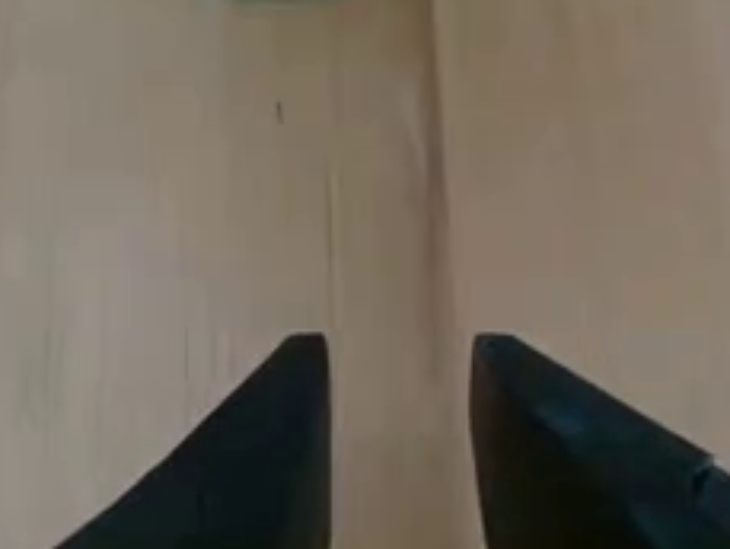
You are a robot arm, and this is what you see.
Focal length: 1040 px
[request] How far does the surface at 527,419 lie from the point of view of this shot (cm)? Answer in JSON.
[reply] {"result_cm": 8.8}
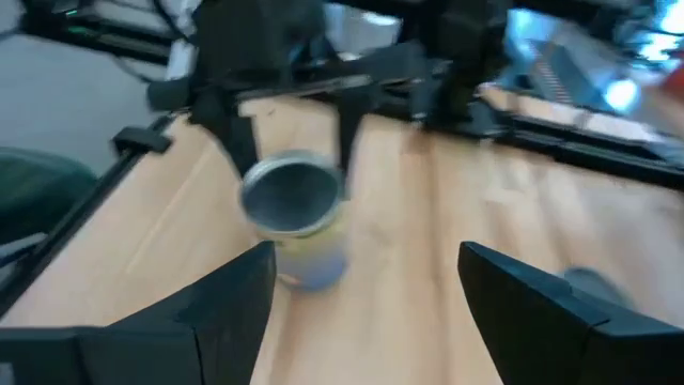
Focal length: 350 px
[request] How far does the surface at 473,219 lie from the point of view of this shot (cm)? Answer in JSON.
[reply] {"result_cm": 40.1}
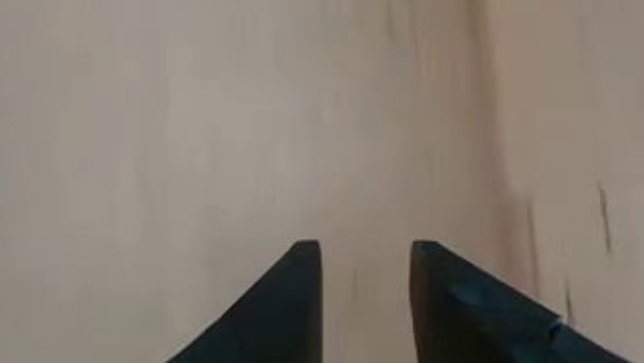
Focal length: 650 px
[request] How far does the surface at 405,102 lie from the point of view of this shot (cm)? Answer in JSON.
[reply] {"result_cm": 14.5}
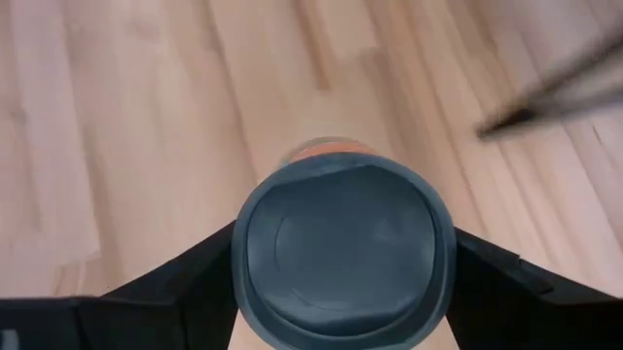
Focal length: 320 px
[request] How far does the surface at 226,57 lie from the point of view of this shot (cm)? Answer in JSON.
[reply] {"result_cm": 28.0}
